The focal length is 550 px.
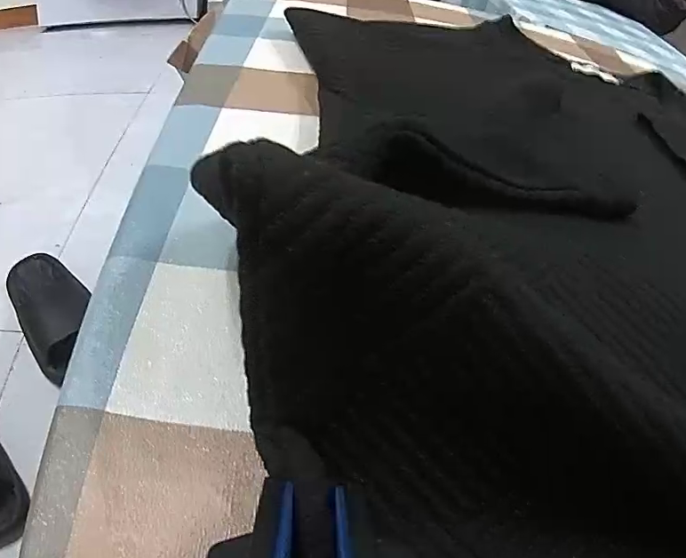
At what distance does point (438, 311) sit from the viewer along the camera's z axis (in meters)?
0.141

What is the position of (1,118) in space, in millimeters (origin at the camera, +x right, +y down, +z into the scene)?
(-996, -521, 1352)

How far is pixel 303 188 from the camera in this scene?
14.8cm

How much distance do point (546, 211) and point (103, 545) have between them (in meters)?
0.237

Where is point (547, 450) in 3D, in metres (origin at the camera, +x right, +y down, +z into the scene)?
(0.055, 0.044, 0.132)

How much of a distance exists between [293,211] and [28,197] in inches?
46.07

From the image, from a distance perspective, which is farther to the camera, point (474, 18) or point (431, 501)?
point (474, 18)

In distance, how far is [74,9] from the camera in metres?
1.880

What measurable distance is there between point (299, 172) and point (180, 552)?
0.361 feet

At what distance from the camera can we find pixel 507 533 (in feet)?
0.420

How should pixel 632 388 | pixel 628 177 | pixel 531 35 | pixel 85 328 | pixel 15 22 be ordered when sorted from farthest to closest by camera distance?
pixel 15 22 → pixel 531 35 → pixel 628 177 → pixel 85 328 → pixel 632 388

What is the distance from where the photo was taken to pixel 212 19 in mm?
557

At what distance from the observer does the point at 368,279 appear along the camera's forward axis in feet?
0.469

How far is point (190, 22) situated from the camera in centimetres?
200.0

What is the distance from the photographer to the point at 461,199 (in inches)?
9.93

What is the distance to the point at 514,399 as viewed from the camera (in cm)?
13.5

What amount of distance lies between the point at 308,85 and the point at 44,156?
1124 millimetres

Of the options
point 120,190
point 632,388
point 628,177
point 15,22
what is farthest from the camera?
point 15,22

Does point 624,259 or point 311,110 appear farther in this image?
point 311,110

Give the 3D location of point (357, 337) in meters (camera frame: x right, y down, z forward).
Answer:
(0.004, 0.015, 0.144)

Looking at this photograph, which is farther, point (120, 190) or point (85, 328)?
point (120, 190)

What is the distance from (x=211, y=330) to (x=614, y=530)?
0.148m

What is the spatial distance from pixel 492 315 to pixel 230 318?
9.8cm
